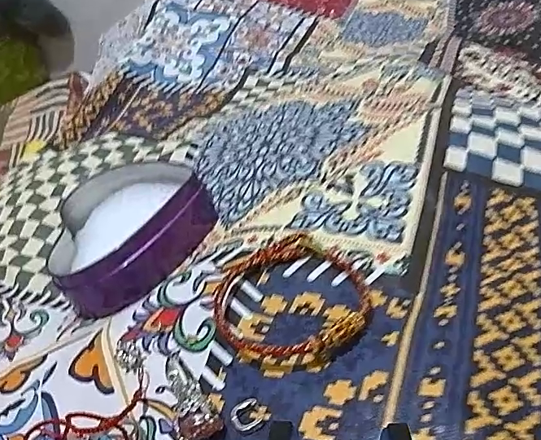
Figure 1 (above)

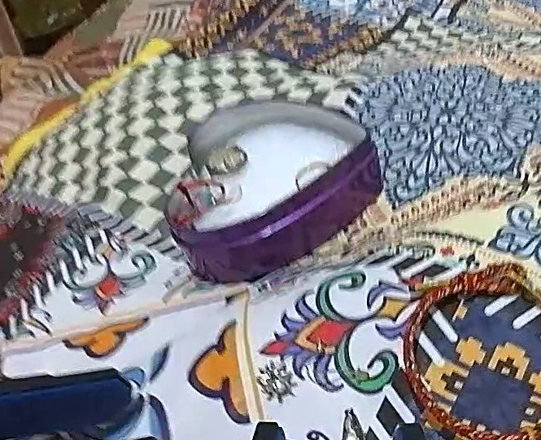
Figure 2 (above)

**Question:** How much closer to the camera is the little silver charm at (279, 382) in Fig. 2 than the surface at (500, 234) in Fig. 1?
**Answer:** 6.2 cm

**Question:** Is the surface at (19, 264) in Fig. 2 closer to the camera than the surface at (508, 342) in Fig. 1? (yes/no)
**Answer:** no

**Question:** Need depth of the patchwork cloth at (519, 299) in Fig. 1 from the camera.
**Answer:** 17.3 cm

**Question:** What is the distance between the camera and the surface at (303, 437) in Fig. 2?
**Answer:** 13.2 cm

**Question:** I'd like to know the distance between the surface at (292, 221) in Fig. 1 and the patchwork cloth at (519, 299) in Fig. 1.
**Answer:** 10.2 cm

